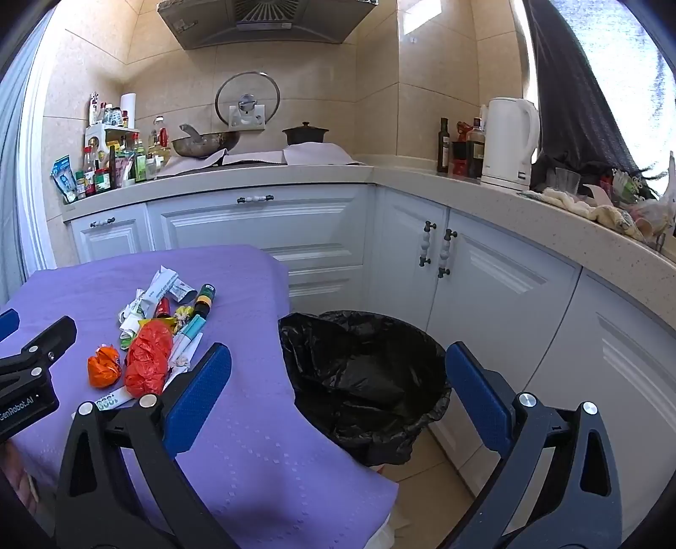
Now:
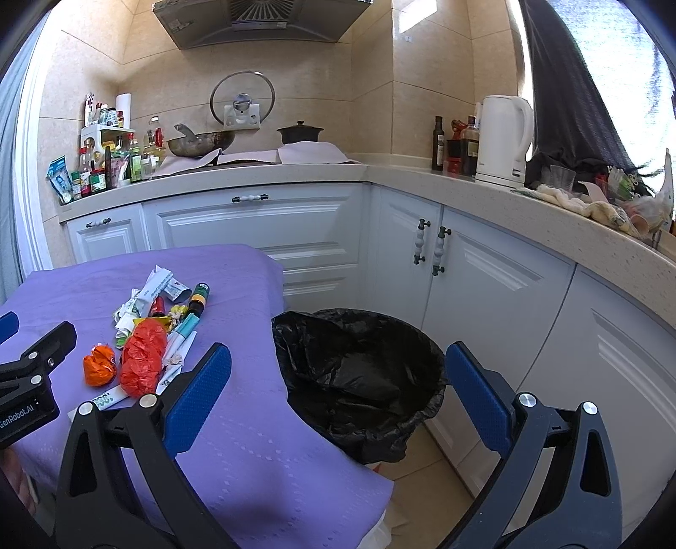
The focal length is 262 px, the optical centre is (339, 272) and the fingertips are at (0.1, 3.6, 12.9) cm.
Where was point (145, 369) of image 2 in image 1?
[150, 371]
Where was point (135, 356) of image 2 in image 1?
[141, 358]
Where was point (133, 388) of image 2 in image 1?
[139, 390]
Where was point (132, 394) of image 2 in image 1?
[137, 396]
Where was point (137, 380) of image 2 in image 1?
[142, 382]
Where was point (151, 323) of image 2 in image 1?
[156, 325]
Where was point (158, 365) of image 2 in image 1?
[164, 367]
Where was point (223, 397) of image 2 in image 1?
[228, 399]
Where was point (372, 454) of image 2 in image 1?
[378, 457]
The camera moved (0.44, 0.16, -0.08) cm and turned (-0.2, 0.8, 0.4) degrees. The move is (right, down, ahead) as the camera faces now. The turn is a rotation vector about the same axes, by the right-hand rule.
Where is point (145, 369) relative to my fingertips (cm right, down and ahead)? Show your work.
Match in image 1: (150, 371)
Lens distortion: too large to triangulate
Depth ≈ 17.7 cm
Right of the camera ≈ -17.7 cm
Down from the camera ≈ 8.8 cm
From the fingertips = (right, down, depth) − fingertips = (-17.7, 8.8, 17.7) − (0.1, 3.6, 12.9) = (-17.8, 5.2, 4.8) cm
If I closed now, would that point be between the fingertips? no
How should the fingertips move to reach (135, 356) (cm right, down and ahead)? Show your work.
Match in image 1: (141, 358)
Lens distortion: too large to triangulate
Depth ≈ 17.7 cm
Right of the camera ≈ -18.7 cm
Down from the camera ≈ 7.7 cm
From the fingertips = (right, down, depth) − fingertips = (-18.7, 7.7, 17.7) − (0.1, 3.6, 12.9) = (-18.8, 4.1, 4.8) cm
If I closed now, would that point be between the fingertips? no
